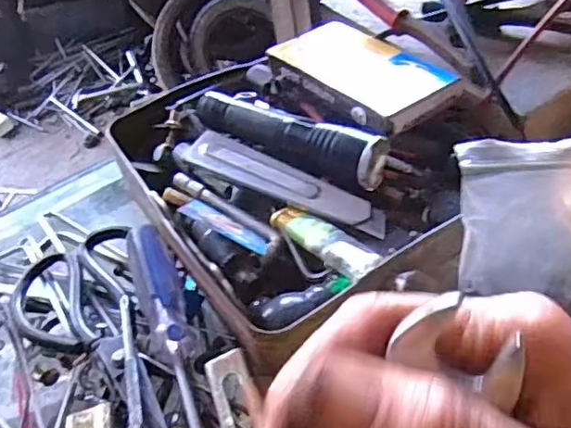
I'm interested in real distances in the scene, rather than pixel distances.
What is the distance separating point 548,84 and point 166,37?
1.926 m

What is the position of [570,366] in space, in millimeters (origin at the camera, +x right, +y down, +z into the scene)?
(66, 35, 138)

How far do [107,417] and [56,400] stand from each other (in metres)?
0.049

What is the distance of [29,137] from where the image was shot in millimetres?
2304

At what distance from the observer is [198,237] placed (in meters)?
0.399

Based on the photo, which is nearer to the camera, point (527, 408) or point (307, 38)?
point (527, 408)

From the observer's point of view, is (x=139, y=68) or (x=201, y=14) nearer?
(x=201, y=14)

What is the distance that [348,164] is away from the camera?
1.244ft

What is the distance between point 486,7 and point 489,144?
19.6cm

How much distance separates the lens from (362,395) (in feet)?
0.414

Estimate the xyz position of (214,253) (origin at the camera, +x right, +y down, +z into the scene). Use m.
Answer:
(-0.045, 0.025, 0.388)

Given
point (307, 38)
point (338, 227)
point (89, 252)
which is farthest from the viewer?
point (307, 38)

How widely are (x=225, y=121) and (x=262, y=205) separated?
7.0 centimetres

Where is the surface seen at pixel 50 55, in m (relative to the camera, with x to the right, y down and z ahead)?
(-0.973, -0.661, 2.497)

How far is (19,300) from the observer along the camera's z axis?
1.335ft

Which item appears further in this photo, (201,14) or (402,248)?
(201,14)

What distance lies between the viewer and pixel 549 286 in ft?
1.089

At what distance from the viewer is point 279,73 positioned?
46.8 cm

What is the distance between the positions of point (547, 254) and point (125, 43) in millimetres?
2409

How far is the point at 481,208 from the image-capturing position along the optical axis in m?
0.323

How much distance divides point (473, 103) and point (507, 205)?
0.121 m

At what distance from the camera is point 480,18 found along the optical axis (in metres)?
0.466

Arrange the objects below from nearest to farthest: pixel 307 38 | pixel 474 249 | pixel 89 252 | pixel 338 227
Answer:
pixel 474 249 → pixel 338 227 → pixel 89 252 → pixel 307 38
